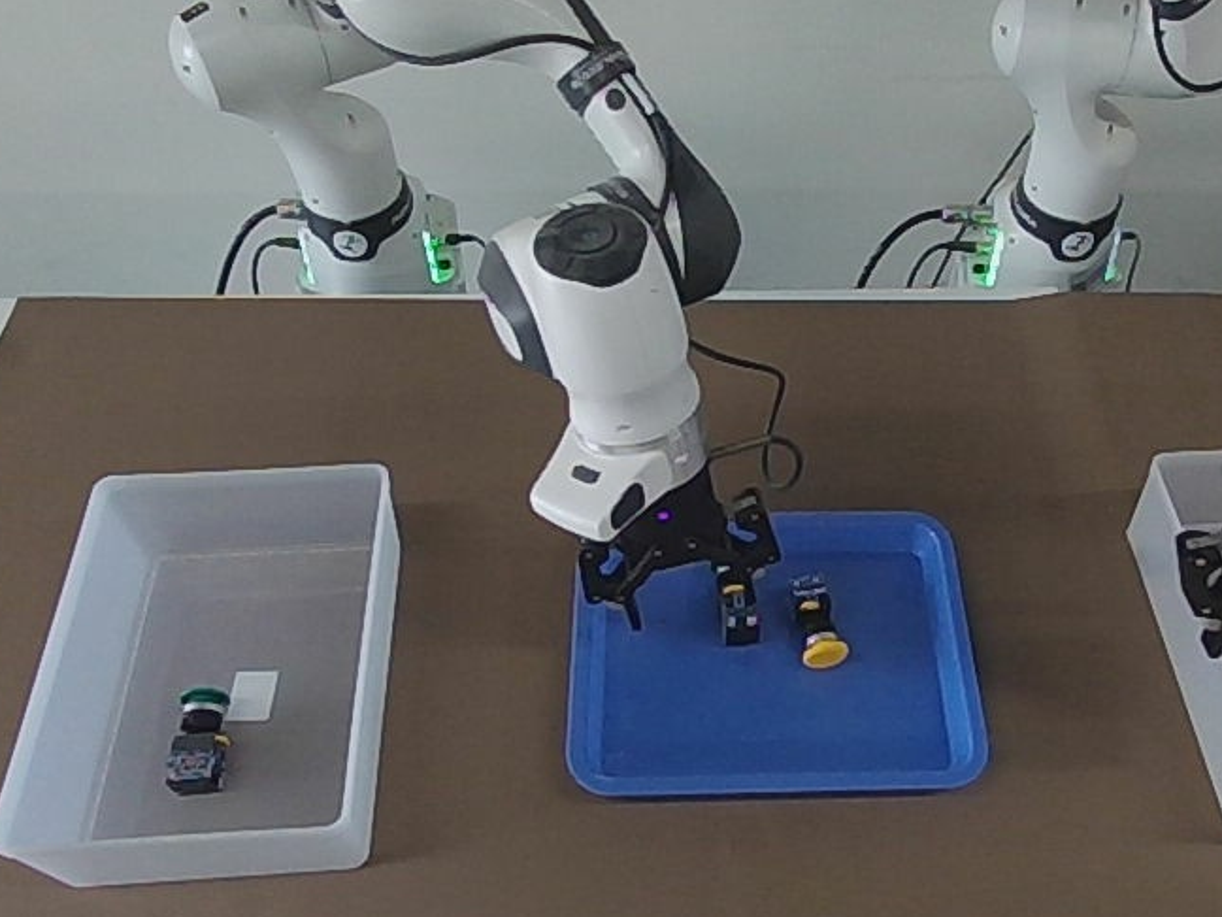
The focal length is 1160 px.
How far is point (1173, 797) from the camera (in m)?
0.93
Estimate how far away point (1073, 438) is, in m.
1.14
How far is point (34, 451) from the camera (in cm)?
110.5
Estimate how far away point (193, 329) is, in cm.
120.5
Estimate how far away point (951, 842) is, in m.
0.90
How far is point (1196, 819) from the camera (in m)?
0.91
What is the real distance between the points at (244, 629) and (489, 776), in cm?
26.0
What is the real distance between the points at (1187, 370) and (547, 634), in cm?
70.6
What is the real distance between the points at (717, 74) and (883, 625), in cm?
106.0
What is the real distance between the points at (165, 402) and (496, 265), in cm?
56.7
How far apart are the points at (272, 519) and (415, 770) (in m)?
0.29
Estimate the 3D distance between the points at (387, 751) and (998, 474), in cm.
61.2
